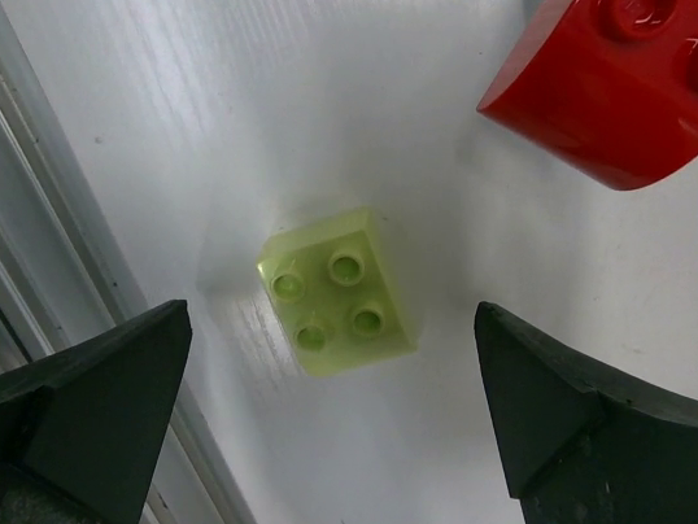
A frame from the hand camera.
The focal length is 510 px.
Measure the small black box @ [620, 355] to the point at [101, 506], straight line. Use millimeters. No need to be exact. The camera can't see the small black box from here.
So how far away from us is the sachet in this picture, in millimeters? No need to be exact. I can't answer that: there isn't a sachet in the photo.
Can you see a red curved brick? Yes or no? yes
